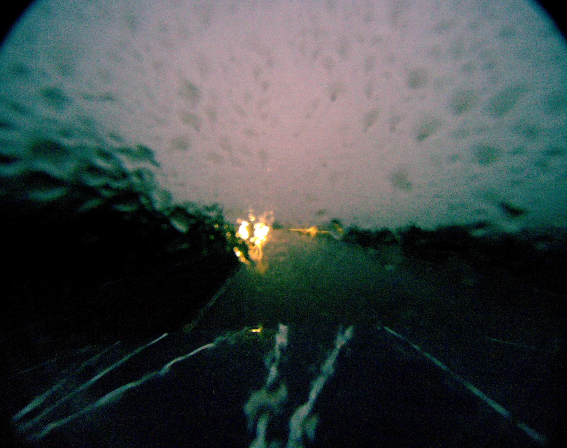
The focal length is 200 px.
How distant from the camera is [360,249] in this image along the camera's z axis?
11.9 m

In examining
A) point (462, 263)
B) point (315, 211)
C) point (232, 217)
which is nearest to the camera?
point (315, 211)

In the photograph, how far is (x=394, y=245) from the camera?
394 inches

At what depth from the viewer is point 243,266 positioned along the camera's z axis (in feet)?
27.3

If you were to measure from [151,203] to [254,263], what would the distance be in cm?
484

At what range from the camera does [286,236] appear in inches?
1020

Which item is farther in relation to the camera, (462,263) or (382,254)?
(462,263)

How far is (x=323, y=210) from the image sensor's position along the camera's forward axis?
3042mm

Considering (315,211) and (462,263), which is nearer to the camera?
(315,211)

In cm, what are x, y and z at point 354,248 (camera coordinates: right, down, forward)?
(431, 140, 1236)

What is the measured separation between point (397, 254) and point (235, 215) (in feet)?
84.0

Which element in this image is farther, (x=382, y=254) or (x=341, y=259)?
(x=382, y=254)

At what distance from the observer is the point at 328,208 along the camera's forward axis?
2.89 metres

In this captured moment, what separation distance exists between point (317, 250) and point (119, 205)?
9421 mm

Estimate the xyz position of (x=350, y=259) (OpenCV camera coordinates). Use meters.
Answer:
(2.96, 1.48, 9.01)

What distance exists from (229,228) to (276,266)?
80.7 feet

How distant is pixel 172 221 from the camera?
14508mm

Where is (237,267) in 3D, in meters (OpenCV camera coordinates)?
(-2.02, 1.73, 8.45)

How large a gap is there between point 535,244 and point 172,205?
219 feet

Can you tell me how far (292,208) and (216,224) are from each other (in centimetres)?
2718

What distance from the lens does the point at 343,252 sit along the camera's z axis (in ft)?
36.3

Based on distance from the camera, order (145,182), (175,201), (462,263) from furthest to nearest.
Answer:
(462,263), (175,201), (145,182)

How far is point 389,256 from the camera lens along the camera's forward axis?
30.6 feet
